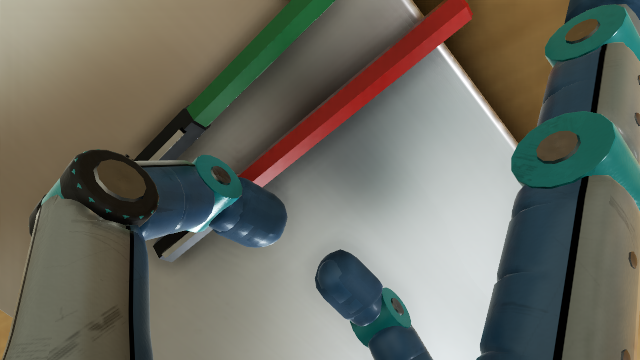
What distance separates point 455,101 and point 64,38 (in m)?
0.13

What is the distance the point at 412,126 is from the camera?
0.14 metres

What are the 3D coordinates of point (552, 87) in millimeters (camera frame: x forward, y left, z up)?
(69, -41, 16)

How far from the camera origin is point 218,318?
181mm

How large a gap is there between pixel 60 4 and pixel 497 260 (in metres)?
0.18

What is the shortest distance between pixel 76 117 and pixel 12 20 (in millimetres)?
35

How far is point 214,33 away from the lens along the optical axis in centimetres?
12.9

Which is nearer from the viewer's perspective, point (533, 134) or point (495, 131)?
point (533, 134)

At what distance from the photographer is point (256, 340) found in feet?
0.61

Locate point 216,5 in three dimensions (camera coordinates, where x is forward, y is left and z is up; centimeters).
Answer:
(12.5, 3.3, 5.5)

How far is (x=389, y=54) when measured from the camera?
121mm

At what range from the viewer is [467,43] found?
0.14 meters

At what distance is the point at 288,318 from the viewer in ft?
0.58

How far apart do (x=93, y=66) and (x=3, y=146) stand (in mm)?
52

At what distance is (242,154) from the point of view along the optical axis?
146 mm

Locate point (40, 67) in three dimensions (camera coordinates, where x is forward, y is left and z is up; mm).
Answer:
(137, 97, 39)

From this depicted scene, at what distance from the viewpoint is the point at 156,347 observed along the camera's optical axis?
7.53 inches

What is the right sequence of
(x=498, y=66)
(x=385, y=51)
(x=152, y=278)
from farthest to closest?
(x=152, y=278)
(x=498, y=66)
(x=385, y=51)

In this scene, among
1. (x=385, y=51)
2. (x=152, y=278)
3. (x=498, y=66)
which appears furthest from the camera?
(x=152, y=278)

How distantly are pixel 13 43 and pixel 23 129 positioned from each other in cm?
3.1

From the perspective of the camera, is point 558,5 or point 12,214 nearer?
point 558,5

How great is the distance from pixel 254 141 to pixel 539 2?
109 mm

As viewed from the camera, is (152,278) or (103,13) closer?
(103,13)
